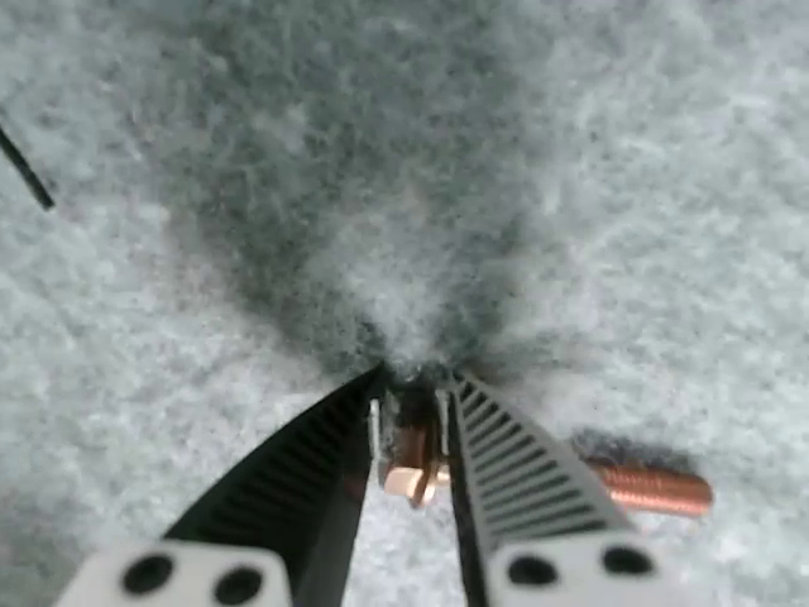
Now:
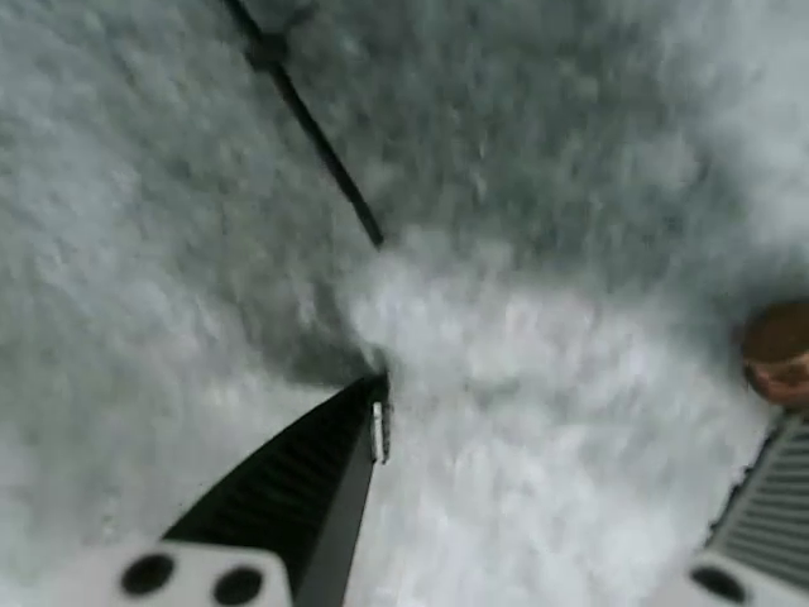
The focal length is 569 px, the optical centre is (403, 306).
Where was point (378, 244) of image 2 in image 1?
moved
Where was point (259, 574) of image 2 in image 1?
on the gripper
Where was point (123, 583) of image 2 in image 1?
on the gripper
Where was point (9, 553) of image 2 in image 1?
out of view
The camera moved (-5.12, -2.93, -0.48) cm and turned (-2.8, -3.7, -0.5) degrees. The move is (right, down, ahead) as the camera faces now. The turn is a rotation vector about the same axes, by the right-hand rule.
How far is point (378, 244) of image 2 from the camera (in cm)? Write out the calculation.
Same point in image 1: it moved, so can't triangulate
Estimated depth ~ 11.6 cm
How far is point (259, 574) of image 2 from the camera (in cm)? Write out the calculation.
Same point in image 1: it moves with the camera, so can't triangulate
Estimated depth ~ 7.5 cm
